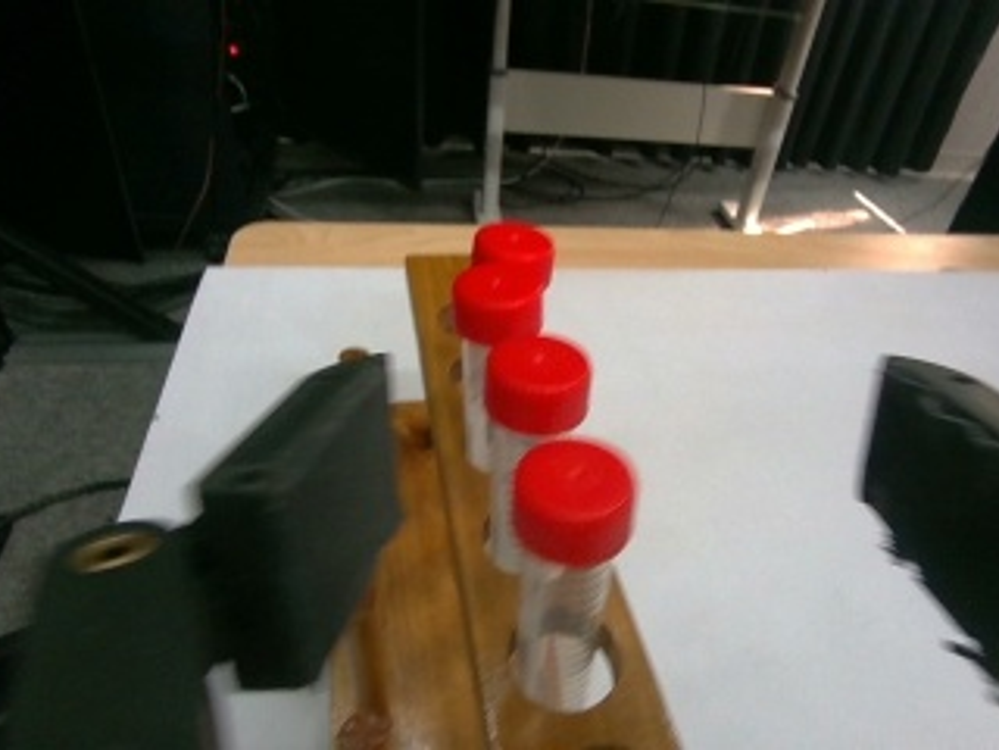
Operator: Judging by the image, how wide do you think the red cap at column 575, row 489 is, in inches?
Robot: My estimate is 0.8 in.
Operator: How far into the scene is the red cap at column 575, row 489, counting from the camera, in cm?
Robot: I'd estimate 11.0 cm.
